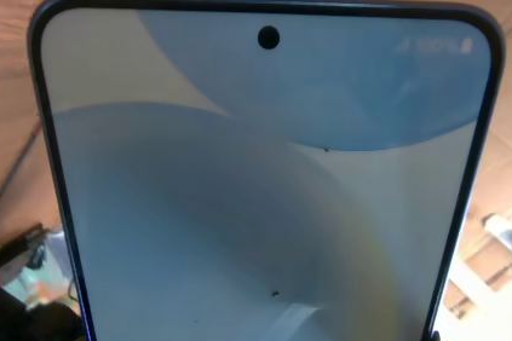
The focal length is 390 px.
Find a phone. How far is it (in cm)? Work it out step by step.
Pixel: (265, 230)
Edge pixels: (62, 217), (461, 217)
Size in the image = 461 - 62 = 399 px
Physical size ≈ 7.3 cm
Depth = focal length * physical size / size in the image = 390 * 7.3 / 399 = 7.1 cm
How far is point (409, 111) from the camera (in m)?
0.064
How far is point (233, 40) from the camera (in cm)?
6.0
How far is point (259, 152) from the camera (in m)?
0.067
